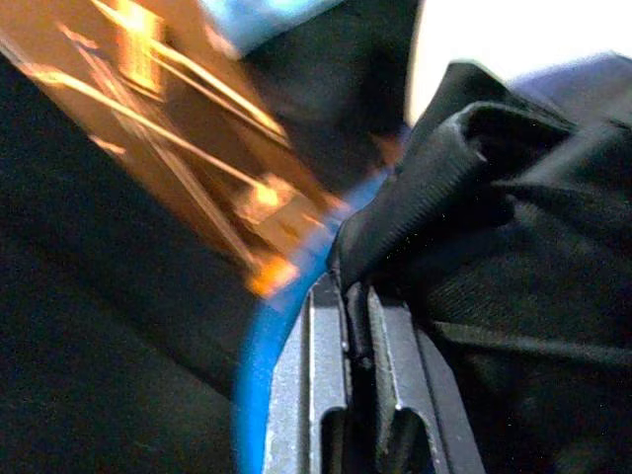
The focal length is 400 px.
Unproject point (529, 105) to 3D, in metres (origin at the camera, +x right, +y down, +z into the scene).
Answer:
(0.058, -0.035, 0.109)

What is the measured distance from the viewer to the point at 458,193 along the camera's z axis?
0.259ft

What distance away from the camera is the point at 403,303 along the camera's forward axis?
91 mm

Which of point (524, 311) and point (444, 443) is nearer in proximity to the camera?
point (444, 443)

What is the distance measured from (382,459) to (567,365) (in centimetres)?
4.7

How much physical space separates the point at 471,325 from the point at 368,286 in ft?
0.082

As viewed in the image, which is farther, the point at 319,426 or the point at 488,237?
the point at 488,237

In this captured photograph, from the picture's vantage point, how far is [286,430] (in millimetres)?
65

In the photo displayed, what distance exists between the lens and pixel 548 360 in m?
0.088

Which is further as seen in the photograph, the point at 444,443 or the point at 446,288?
the point at 446,288

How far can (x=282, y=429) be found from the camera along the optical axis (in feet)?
0.214

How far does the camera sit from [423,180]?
82 mm

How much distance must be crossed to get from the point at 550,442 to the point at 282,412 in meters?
0.062

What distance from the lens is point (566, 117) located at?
10.0 cm

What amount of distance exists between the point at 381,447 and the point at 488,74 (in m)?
0.099

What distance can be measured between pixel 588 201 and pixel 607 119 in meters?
0.020

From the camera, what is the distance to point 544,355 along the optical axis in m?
0.088

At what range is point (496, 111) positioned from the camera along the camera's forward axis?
86 millimetres

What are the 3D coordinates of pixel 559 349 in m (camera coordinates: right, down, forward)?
(0.053, 0.026, 0.087)

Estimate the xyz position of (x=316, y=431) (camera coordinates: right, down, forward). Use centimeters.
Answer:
(0.0, 3.2, 6.4)
